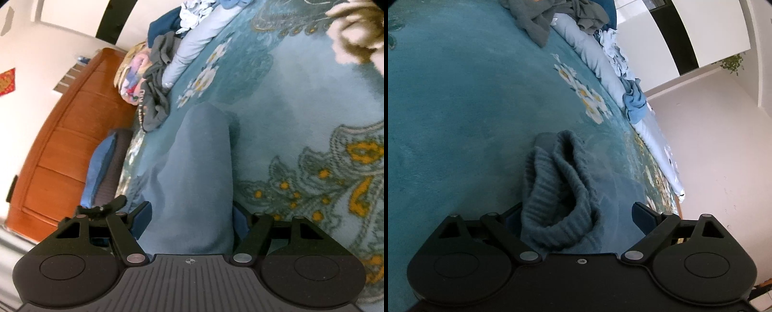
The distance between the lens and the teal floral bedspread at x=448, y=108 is 108 mm.
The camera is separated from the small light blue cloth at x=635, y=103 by 567 mm.
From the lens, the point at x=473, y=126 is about 127 mm away.
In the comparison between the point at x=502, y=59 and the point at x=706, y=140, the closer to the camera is the point at x=502, y=59.
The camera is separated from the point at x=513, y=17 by 234 mm.
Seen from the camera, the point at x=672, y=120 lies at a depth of 2760 mm.
